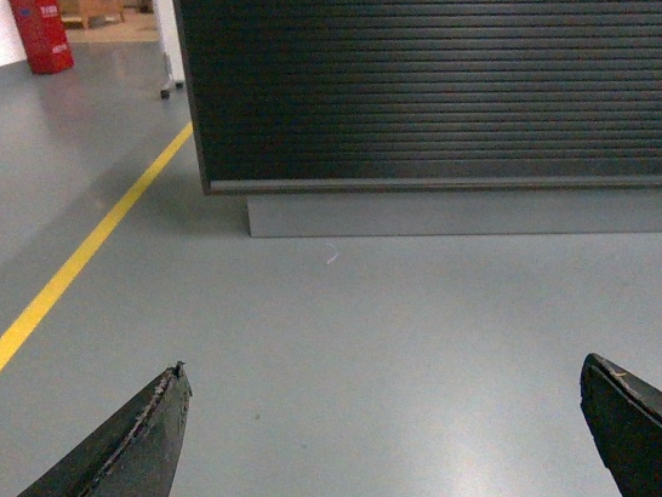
In this image, which is closer: the point at (121,221) or the point at (204,97)?

The point at (204,97).

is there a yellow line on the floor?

yes, on the left

does the point at (591,33) exceed 400 millimetres in distance from the camera
(Y/N)

Y.

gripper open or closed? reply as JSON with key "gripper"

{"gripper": "open"}

I want to know how far the spot at (449,69) is from the camera. Roughly is fine. Don't use digits.

One thousand seventy-seven millimetres.

Tell me the distance between the spot at (449,69) and the point at (121,221). Roughly is fine. Don't use digits.

Nine hundred eighty-nine millimetres.

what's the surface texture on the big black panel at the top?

horizontal ridges

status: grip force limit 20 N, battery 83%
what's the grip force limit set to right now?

The grip force limit is 20 N.

